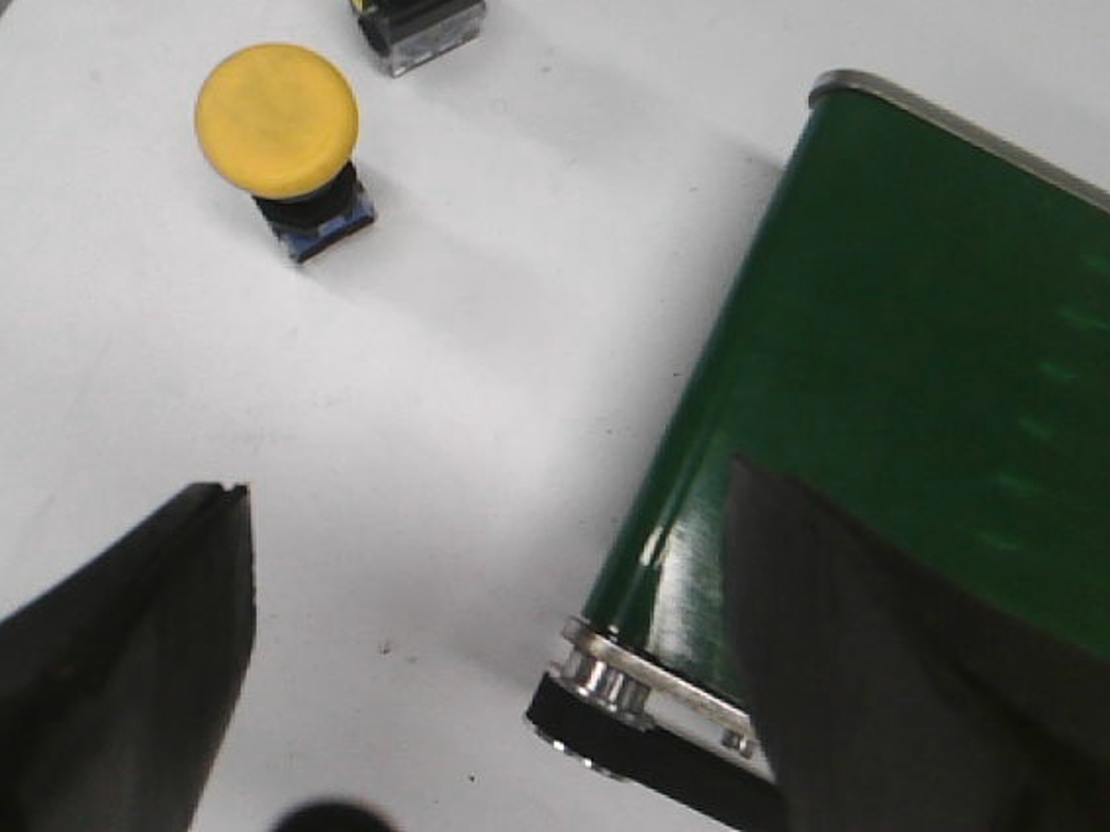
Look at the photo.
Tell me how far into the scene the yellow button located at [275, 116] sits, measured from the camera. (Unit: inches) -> It's about 9.1 inches away.
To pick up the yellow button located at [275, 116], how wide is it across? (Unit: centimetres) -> That'd be about 3.8 centimetres.
